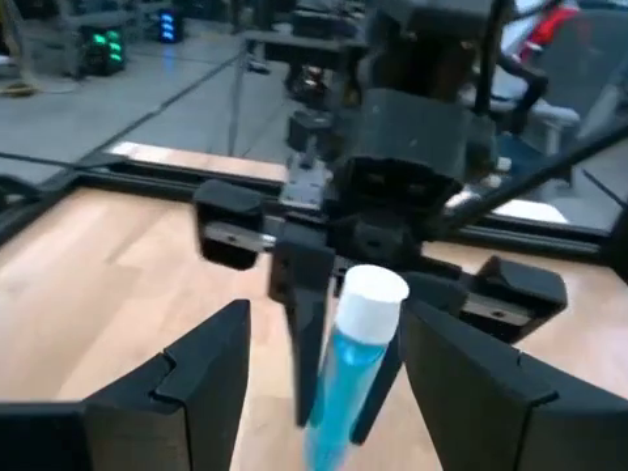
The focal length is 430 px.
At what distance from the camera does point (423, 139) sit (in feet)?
0.550

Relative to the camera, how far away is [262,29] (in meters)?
1.111

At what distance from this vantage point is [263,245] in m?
0.217

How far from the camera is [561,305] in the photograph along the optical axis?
197 millimetres

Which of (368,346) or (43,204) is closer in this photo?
(368,346)

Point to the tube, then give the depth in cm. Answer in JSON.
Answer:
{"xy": [359, 343], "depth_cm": 14.9}

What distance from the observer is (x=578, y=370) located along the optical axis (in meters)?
0.398

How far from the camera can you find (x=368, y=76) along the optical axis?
22.4 centimetres

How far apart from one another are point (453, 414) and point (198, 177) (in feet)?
1.844

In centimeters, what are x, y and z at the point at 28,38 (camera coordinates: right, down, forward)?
(-271.0, -186.9, 381.3)

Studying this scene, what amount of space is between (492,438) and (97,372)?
1.061 ft

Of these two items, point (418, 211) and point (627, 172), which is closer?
point (418, 211)

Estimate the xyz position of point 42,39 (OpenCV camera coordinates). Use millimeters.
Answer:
(-2631, -1897, 3910)

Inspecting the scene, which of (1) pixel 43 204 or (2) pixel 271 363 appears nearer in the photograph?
(2) pixel 271 363

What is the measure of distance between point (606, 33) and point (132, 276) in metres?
2.208

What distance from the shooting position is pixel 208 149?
2.905m

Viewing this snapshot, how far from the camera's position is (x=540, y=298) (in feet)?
0.647

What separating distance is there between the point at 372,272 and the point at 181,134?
3.187m
